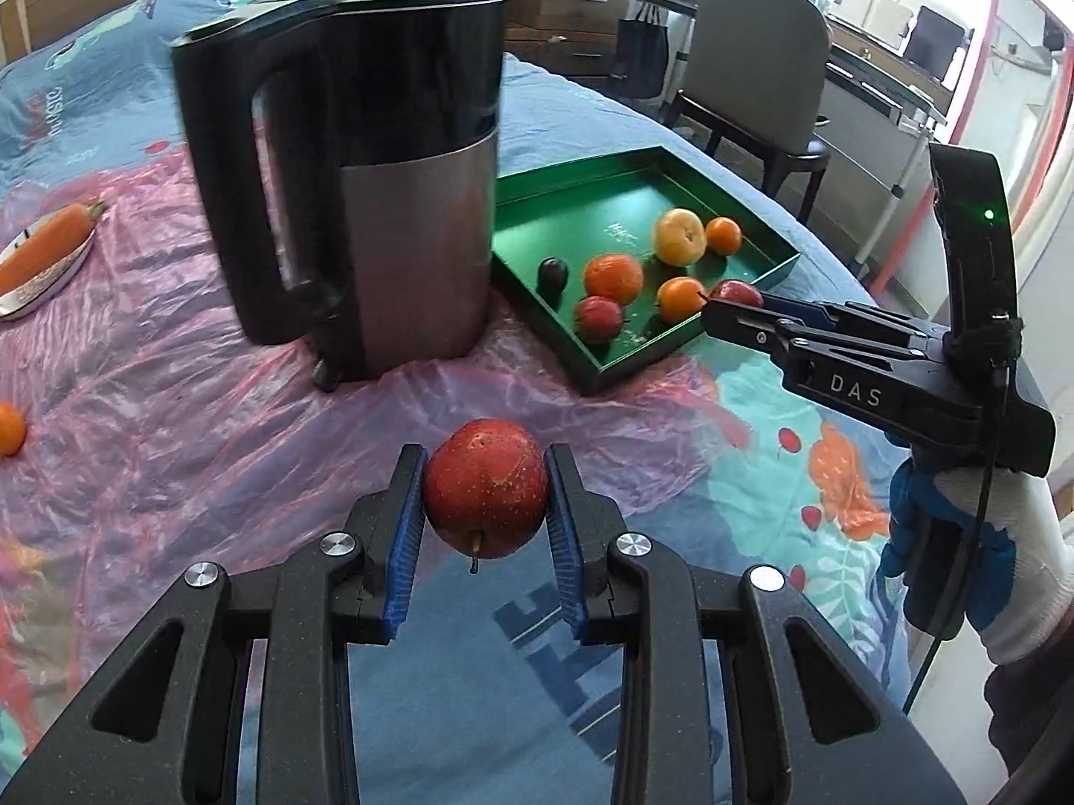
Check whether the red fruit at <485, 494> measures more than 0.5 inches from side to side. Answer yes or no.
yes
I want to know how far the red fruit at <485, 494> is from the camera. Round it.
I'd estimate 4 inches.
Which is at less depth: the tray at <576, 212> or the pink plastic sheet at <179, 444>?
That would be the pink plastic sheet.
